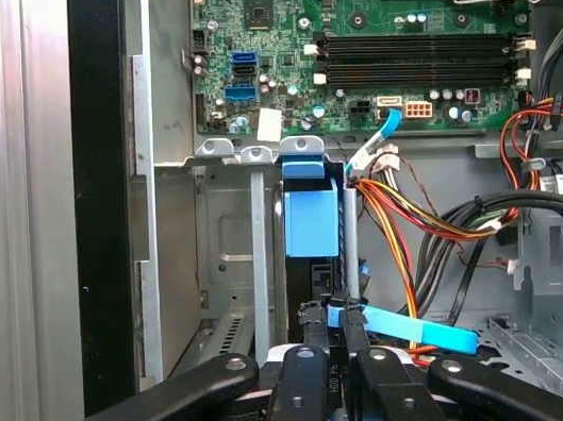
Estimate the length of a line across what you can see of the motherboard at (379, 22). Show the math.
Physical size ≈ 24.6 cm
Endpoints: (193, 22), (529, 22)
Size in pixels = 529 - 193 = 336 px
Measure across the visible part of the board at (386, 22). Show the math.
Physical size ≈ 24.5 cm
Endpoints: (193, 22), (528, 22)
Size in pixels = 528 - 193 = 335 px
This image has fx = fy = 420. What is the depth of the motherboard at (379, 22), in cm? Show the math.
Distance = focal length × physical size / size in pixels = 420 × 24.6 / 336 = 30.8 cm
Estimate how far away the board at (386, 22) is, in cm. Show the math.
Distance = focal length × physical size / size in pixels = 420 × 24.5 / 335 = 30.7 cm
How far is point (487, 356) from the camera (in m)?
0.273
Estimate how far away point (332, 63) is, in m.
0.304
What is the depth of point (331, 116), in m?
0.307
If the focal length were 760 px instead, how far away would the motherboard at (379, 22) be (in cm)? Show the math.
Distance = focal length × physical size / size in pixels = 760 × 24.6 / 336 = 55.6 cm
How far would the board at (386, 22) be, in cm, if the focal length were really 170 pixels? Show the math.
Distance = focal length × physical size / size in pixels = 170 × 24.5 / 335 = 12.4 cm
